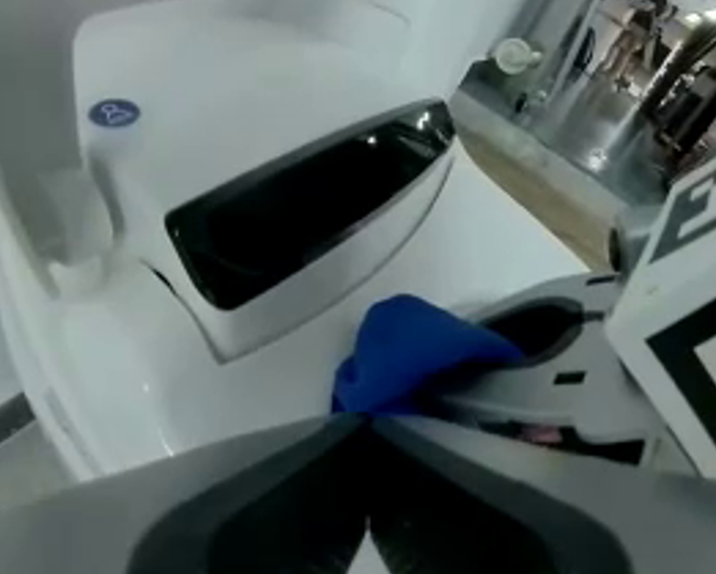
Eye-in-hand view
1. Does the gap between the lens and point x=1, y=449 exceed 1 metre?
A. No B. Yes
A
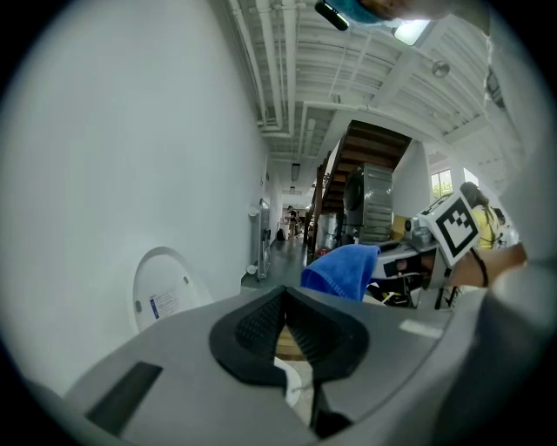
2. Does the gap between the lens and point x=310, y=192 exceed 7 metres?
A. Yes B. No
B
